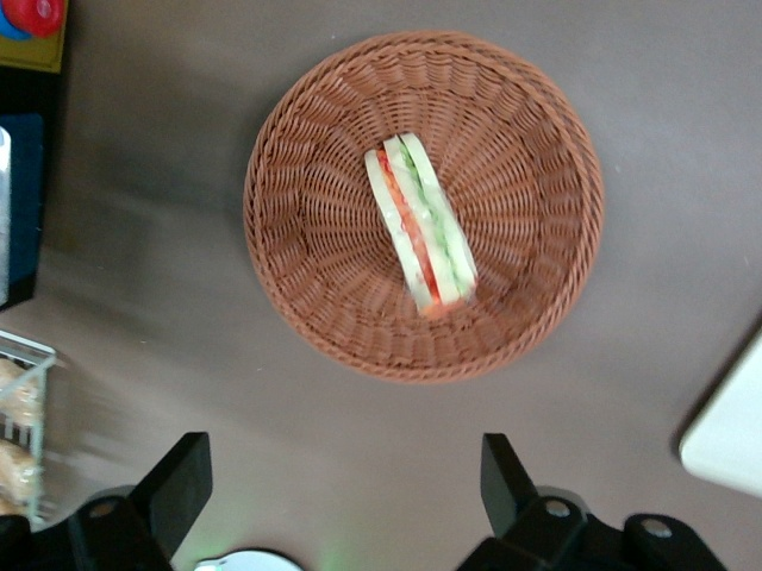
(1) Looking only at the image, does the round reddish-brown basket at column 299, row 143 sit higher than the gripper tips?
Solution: Yes.
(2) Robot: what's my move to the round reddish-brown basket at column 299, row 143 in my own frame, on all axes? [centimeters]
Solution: The fingertips need to go 5.9 centimeters left, 13.8 centimeters up and 25.5 centimeters forward.
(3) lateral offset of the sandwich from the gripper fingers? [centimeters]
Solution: Estimate: 3.9 centimeters right.
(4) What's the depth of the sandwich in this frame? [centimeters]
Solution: It's 34.3 centimeters away.
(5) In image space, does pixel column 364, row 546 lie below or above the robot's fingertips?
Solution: Pixel column 364, row 546 appears below the robot's fingertips in the photo.
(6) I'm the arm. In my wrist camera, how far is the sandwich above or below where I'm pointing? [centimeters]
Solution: A correction of 7.1 centimeters up.
